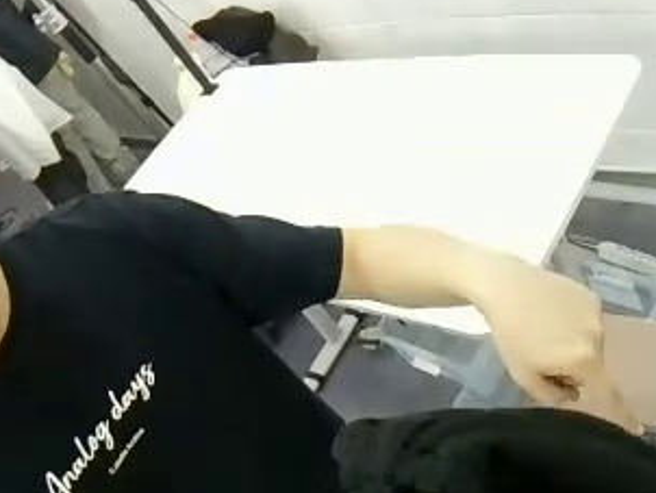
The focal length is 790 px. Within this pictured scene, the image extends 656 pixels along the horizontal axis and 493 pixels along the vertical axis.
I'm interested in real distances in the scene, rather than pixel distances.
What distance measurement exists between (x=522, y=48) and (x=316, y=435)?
1.529m

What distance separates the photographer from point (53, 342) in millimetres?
665

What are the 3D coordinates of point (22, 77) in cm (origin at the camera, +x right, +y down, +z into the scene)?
(-110.2, -62.9, 266.4)

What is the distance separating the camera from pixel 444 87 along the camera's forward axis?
4.831 feet

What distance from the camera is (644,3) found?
1.694 meters

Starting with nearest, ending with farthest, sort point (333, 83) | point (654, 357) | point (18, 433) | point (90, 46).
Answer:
1. point (18, 433)
2. point (654, 357)
3. point (333, 83)
4. point (90, 46)

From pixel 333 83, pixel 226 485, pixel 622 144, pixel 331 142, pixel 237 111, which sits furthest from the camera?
pixel 622 144

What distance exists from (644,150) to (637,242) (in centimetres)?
26.2

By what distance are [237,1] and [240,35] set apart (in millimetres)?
271

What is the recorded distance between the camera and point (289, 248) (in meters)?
0.789

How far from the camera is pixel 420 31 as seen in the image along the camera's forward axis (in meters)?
2.219

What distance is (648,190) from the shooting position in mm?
2166

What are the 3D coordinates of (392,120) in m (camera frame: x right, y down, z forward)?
(0.120, -0.242, 1.486)

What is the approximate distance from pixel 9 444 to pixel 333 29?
78.75 inches

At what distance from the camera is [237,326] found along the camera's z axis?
0.786 m

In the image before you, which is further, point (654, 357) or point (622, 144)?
point (622, 144)

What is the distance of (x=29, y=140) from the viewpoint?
103.20 inches

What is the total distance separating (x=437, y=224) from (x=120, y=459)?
706mm

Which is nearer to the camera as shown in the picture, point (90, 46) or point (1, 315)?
point (1, 315)

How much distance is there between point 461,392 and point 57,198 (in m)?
1.706

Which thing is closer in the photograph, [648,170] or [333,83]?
[333,83]

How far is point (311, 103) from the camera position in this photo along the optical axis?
168.3 centimetres

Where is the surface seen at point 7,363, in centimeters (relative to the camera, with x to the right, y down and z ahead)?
(-28.1, 9.6, 64.2)
